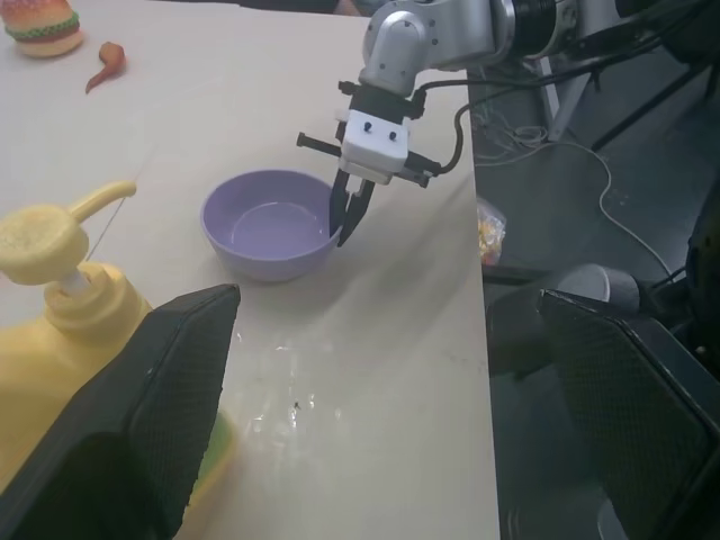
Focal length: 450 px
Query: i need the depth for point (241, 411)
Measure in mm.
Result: 341 mm.
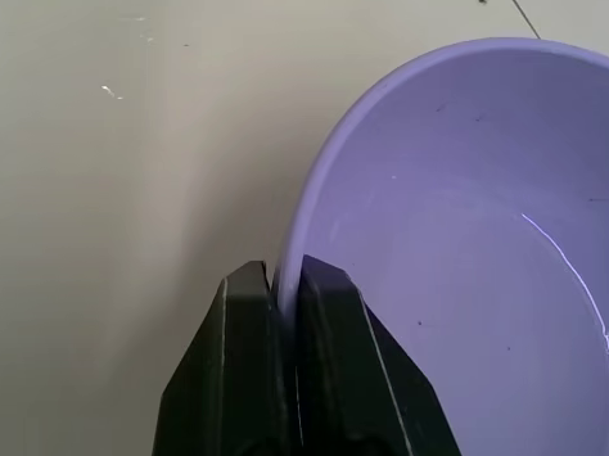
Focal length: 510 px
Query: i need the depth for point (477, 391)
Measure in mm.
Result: 140 mm.
